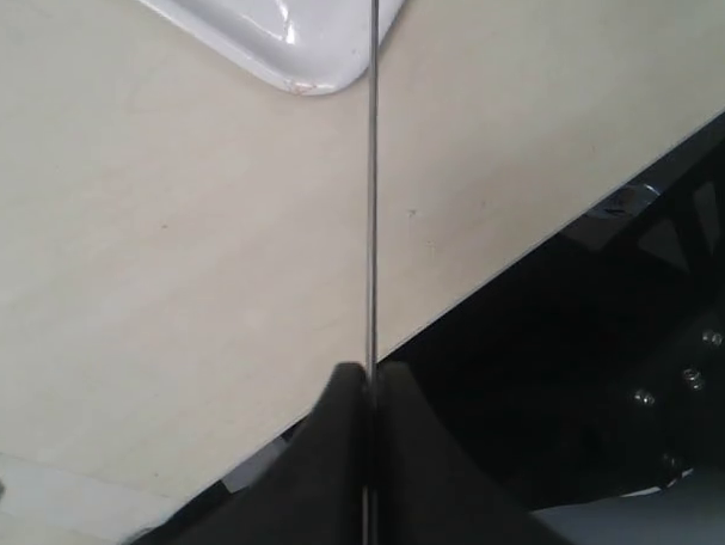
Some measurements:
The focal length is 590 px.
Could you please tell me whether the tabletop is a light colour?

Yes, it is.

Taking 7 inches as the threshold, is the surface at (x=604, y=448) beyond it from the camera? Yes or no?

yes

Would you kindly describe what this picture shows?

A thin metal rod runs up from dark gripper jaws over a pale surface, with part of a glossy white tray-like object at the top and a dark area with some shiny metal fittings at the lower right.

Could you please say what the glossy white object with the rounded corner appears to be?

It appears to be a white tray or shallow dish.

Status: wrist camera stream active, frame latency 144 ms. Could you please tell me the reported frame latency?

The reported frame latency is 144 ms.

Using depth, how far is the metal skewer at pixel (x=372, y=203) from the surface at (x=553, y=189)?

3.7 inches

